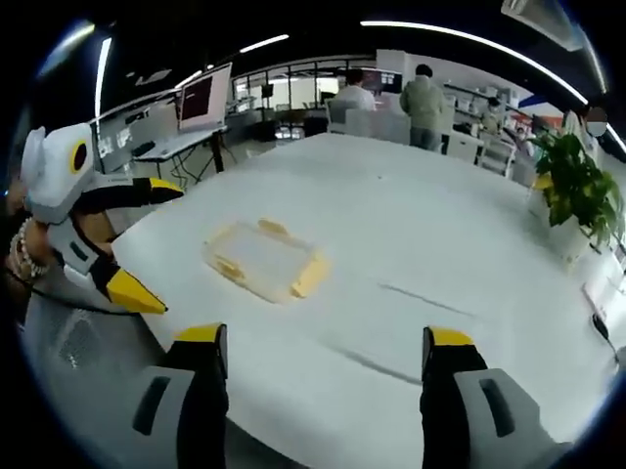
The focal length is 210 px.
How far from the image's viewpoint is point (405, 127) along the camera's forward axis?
4.067 feet

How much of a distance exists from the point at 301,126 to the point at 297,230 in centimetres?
473.3

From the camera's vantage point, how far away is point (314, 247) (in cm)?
32.2

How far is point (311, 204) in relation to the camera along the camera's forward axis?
43.0cm

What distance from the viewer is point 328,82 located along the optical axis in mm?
3751

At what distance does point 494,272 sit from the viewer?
0.27m

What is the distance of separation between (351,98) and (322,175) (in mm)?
1658

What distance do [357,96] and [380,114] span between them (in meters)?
0.65

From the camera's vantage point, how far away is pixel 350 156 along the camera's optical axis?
0.73 m

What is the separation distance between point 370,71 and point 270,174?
3732 mm

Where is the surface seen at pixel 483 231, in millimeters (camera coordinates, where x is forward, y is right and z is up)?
(359, 365, 17)

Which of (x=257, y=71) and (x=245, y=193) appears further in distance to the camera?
(x=257, y=71)

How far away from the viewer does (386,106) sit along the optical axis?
2952 mm

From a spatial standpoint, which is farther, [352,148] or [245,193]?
[352,148]

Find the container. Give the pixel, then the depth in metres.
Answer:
(264, 261), 0.298 metres

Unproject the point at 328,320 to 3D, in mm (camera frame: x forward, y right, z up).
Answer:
(223, 9, -94)

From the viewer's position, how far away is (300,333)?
0.21m
